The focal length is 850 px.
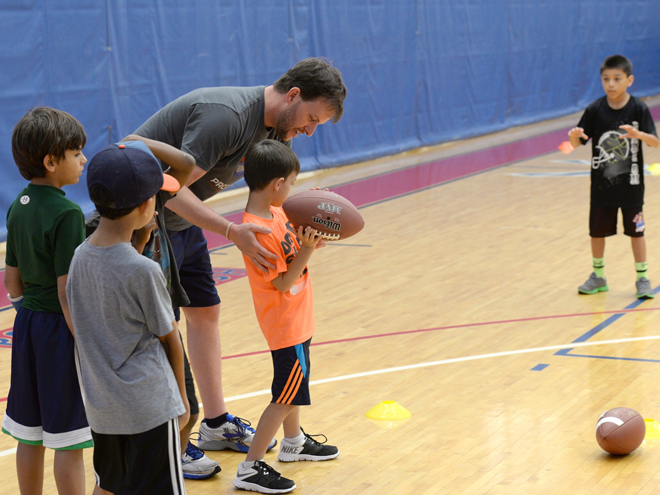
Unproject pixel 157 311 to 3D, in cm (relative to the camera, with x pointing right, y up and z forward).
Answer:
(-42, -16, 209)

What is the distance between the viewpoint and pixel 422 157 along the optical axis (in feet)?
42.0

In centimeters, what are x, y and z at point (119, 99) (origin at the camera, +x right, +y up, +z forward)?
(-215, 151, 863)

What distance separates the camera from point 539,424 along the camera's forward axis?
353cm

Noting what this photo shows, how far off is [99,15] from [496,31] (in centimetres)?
856

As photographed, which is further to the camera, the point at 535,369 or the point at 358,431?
the point at 535,369

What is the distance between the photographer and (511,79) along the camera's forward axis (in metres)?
15.6

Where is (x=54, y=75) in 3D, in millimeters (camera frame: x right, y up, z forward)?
(-2598, 1623, 7992)

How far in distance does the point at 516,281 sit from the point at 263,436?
338 centimetres

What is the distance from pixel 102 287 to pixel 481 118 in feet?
44.0

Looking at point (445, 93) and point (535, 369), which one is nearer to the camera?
point (535, 369)

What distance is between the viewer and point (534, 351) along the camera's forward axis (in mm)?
4507

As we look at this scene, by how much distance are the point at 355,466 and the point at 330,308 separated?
234 cm

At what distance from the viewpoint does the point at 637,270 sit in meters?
5.45

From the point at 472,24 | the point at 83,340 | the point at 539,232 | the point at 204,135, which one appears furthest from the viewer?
the point at 472,24

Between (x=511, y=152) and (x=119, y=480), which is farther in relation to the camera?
(x=511, y=152)

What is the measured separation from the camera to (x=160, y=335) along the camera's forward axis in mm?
2118

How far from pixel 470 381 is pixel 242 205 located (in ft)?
18.5

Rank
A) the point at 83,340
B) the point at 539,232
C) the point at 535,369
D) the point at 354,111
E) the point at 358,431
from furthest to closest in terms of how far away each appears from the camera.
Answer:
the point at 354,111, the point at 539,232, the point at 535,369, the point at 358,431, the point at 83,340

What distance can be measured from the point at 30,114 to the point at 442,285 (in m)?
3.91

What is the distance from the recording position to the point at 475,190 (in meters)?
9.82

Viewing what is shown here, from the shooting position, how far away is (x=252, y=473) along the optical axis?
299cm

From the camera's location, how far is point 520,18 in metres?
15.6
